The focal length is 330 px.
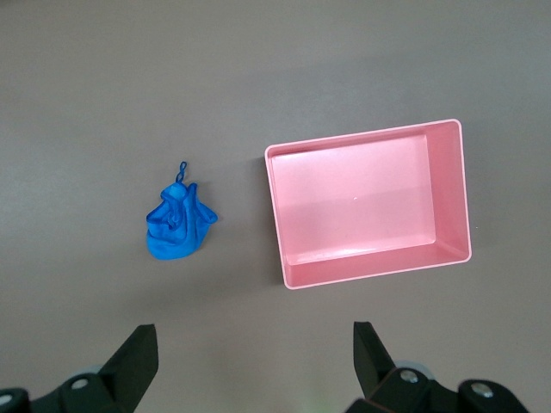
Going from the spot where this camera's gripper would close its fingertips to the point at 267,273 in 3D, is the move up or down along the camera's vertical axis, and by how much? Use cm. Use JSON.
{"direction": "down", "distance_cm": 6.9}

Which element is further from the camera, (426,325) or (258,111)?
(426,325)

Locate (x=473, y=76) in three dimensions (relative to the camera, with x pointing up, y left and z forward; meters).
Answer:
(0.247, -0.367, 0.617)

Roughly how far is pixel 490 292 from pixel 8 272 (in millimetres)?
960

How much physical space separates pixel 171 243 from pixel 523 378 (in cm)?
77.6

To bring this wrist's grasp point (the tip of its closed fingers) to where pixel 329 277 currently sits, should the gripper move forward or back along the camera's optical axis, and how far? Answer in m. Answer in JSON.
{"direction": "forward", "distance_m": 0.409}

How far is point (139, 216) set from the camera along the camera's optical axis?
0.64 m

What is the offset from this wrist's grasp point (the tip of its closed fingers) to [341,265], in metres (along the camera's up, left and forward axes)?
(-0.046, -0.128, 0.449)

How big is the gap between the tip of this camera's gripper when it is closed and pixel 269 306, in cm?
51.9

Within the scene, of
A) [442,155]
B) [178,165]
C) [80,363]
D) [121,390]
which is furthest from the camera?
[80,363]

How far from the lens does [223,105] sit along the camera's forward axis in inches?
24.18

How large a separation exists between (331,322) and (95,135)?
22.91 inches

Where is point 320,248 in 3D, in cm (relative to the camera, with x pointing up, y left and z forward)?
(-7.8, -8.3, 64.6)

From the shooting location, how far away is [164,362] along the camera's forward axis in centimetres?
67.5

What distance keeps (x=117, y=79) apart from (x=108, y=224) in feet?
0.89

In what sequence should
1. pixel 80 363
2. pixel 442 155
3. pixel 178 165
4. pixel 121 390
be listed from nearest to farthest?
pixel 121 390 < pixel 442 155 < pixel 178 165 < pixel 80 363

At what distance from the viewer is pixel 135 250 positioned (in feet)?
2.12

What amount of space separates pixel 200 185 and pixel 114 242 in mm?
202

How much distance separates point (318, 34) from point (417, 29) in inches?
7.18

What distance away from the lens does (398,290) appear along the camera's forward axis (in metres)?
0.67

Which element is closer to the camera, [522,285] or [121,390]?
[121,390]

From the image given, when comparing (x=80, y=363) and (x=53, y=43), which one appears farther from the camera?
(x=80, y=363)

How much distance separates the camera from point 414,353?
684 mm

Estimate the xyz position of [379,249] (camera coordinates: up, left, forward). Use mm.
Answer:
(-80, -198, 649)

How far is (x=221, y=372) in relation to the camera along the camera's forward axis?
680 mm

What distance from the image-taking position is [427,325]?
2.222ft

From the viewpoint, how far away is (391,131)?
0.55m
